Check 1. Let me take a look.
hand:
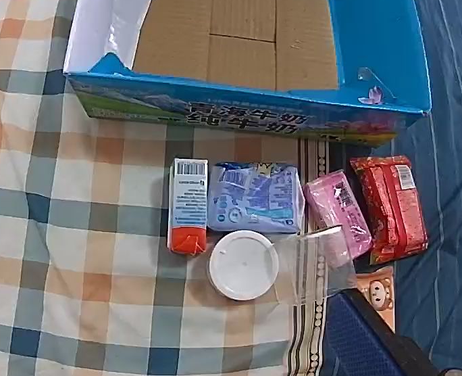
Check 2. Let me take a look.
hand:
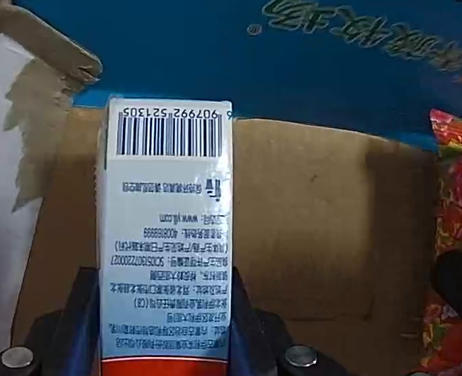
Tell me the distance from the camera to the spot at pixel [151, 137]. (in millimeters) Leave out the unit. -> 93
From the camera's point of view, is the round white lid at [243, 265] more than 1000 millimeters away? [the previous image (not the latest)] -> Nope.
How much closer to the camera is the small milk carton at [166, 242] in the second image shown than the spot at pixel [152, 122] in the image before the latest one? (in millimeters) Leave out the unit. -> 311
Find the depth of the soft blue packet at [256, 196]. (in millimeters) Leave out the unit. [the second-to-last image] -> 402
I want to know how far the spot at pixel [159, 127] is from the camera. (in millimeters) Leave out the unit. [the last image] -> 94
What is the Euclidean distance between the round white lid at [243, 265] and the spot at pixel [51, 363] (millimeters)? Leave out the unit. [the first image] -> 212
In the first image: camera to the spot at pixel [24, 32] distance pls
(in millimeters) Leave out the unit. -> 409
